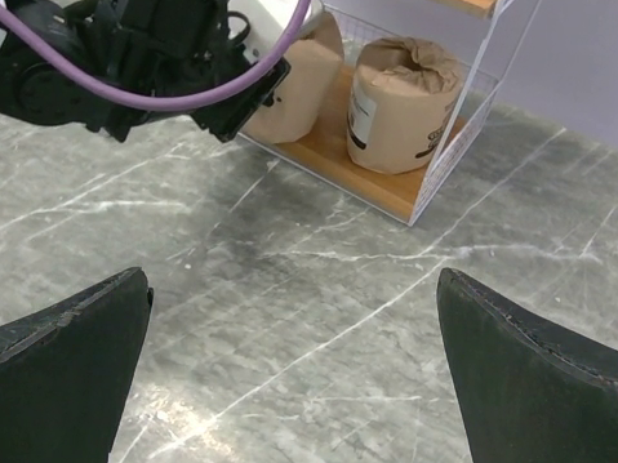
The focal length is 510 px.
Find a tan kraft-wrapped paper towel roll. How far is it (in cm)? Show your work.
Position in the image: (407, 88)
Opposite edges: (389, 173), (416, 39)
Span in the image = √((416 − 389)² + (173 − 39)²) = 137 px
Actual span ≈ 14.3 cm
Depth = focal length × actual span / span in the image = 510 × 14.3 / 137 = 53.2 cm
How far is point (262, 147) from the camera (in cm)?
60.3
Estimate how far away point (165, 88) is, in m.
0.364
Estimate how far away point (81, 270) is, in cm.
48.4
